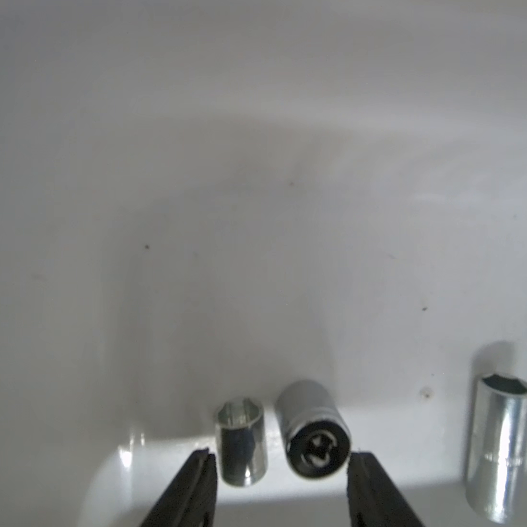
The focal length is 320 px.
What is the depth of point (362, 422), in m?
0.116
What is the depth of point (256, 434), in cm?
9.6
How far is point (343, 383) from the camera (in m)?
0.111
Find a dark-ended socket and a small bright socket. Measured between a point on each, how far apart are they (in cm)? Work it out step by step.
Dark-ended socket: pixel (316, 441), depth ≈ 9.2 cm
Small bright socket: pixel (243, 441), depth ≈ 9.4 cm
Difference across the image ≈ 2.1 cm
Depth difference = 9.4 - 9.2 = 0.2 cm
Total distance = sqrt(difference across the image^2 + depth difference^2) = sqrt(2.1^2 + 0.2^2) = 2.1 cm
